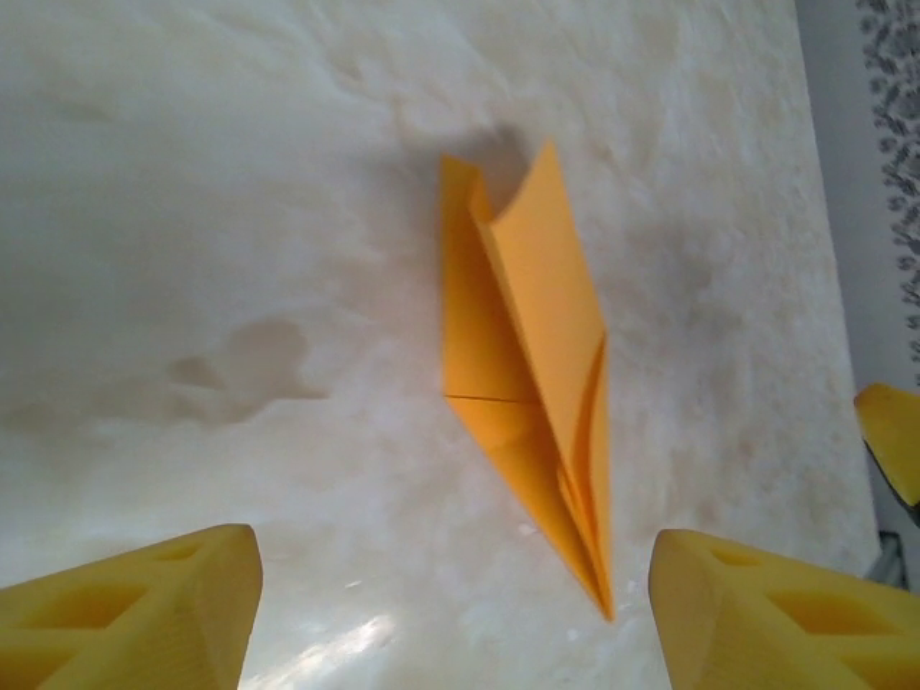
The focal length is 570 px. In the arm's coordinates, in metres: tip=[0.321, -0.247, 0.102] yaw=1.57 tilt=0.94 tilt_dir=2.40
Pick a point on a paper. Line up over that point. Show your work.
Paper: pixel (525, 337)
Spot straight below the gripper: (244, 514)
Gap right in the image ≈ 0.071 m
Gap up in the image ≈ 0.054 m
Image right, in the arm's axes = (cos(yaw), sin(yaw)) = (cos(1.57), sin(1.57)) = (0.001, 1.000)
Image up, in the arm's axes = (-sin(yaw), cos(yaw)) = (-1.000, 0.001)
Move = gap right · image right + gap up · image up = 0.071 · (0.001, 1.000) + 0.054 · (-1.000, 0.001) = (-0.054, 0.071) m
New position = tip + move = (0.321, -0.247) + (-0.054, 0.071) = (0.267, -0.176) m
Distance to move = √((-0.054)² + 0.071²) = 0.089 m
Lined up before moving (within 0.02 m)? 0.089 ≥ 0.02, so no
